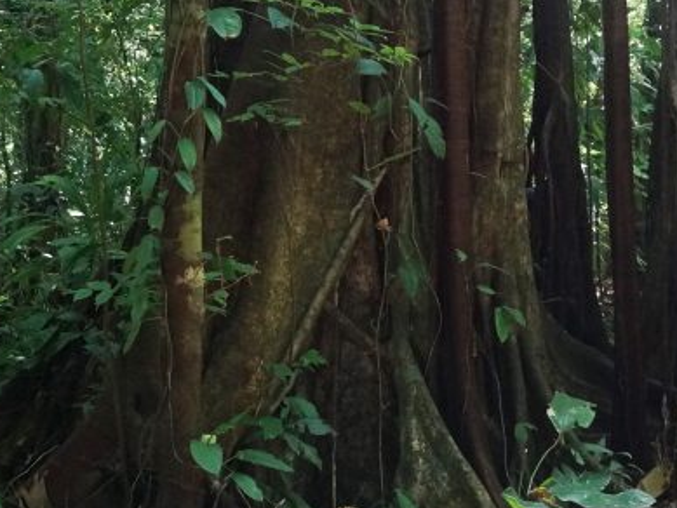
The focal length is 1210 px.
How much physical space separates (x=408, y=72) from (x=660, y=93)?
123 centimetres

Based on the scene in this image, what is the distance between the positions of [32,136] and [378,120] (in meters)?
2.12

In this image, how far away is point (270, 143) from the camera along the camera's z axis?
12.9ft

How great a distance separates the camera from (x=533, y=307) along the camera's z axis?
4470mm

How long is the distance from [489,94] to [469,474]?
4.33ft

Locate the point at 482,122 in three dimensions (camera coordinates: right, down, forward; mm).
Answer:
(511, -464, 4258)

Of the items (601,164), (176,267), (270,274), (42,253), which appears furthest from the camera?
(601,164)

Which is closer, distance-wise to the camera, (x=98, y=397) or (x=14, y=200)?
(x=98, y=397)

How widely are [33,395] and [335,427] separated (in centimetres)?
104

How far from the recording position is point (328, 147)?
3941mm

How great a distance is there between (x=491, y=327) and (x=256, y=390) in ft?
3.12

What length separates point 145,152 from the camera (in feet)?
12.2

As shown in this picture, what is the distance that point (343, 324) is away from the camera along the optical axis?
4.00m

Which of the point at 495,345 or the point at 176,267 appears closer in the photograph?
the point at 176,267

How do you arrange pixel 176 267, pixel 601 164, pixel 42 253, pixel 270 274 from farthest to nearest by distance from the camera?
pixel 601 164 → pixel 42 253 → pixel 270 274 → pixel 176 267

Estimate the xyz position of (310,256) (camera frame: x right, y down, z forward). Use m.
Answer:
(-0.08, 0.00, 3.92)

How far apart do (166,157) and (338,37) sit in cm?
69

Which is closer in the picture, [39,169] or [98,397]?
[98,397]

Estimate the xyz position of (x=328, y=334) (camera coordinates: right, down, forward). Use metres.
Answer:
(-0.03, 0.26, 3.99)

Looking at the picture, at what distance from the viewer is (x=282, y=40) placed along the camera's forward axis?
3.93 m

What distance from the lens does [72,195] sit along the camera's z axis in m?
4.13

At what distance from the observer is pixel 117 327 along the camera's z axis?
12.9 ft

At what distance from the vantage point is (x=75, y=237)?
4.05 metres
